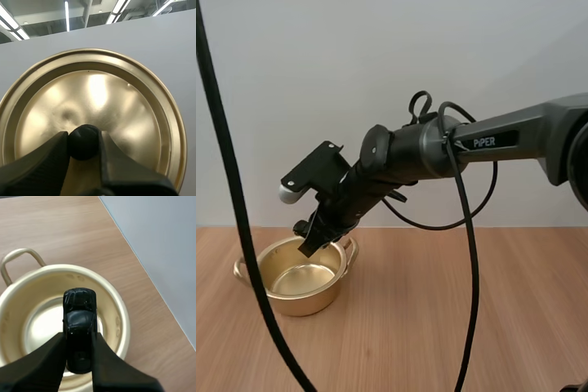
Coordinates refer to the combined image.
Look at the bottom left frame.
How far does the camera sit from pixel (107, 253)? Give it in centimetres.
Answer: 33.7 centimetres
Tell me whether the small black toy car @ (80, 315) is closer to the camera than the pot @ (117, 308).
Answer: Yes
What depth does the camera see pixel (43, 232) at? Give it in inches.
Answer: 13.2 inches
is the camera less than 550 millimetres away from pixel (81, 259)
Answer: Yes
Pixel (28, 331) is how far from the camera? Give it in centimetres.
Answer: 24.2 centimetres
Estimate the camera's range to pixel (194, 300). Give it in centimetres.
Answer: 24.7 centimetres
